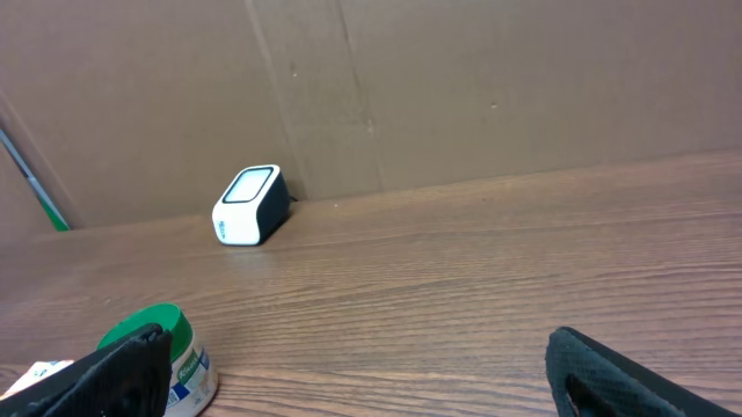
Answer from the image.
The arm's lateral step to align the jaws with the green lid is 17.2 cm left.
